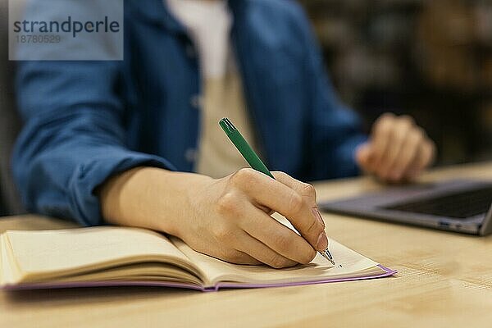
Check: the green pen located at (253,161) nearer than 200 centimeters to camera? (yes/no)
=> Yes.
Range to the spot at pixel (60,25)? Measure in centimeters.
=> 106.3 centimeters.
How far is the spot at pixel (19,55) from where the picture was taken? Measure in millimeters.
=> 1058 millimeters.
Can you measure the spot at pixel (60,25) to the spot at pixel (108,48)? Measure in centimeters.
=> 6.7 centimeters.
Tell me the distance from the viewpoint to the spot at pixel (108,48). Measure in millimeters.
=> 1110 millimeters.
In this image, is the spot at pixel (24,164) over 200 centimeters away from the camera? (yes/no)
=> No.
